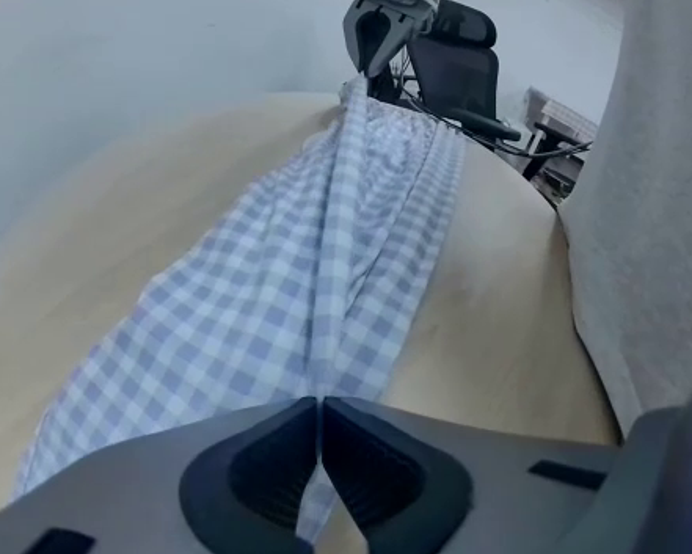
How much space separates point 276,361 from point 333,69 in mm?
2468

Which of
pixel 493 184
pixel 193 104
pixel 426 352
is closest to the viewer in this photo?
pixel 426 352

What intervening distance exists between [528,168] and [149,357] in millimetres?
1365

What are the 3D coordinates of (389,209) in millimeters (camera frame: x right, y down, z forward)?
(44, -66, 230)

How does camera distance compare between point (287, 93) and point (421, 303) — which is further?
point (287, 93)

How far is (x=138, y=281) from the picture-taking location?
0.159 metres

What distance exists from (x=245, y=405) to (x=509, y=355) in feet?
0.604

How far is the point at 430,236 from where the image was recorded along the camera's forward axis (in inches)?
8.57

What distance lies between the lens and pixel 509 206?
0.273 m

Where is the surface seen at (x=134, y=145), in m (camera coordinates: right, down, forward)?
(-0.419, -0.274, 0.335)

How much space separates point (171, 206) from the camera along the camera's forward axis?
0.218m

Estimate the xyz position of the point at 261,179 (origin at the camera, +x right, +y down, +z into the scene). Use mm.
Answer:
(-93, -111, 246)

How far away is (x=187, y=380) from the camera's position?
120mm

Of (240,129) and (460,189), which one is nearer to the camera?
(460,189)

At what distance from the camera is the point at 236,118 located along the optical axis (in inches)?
15.28

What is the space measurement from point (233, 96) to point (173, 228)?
1252 millimetres

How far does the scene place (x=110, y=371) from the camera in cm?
11.3

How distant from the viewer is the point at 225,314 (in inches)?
5.89

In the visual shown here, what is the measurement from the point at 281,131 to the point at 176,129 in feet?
0.811

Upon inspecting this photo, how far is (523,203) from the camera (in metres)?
0.283

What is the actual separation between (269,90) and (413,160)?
4.721 feet

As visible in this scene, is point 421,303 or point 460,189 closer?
point 421,303

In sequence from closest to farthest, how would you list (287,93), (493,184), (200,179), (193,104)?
(200,179), (493,184), (287,93), (193,104)
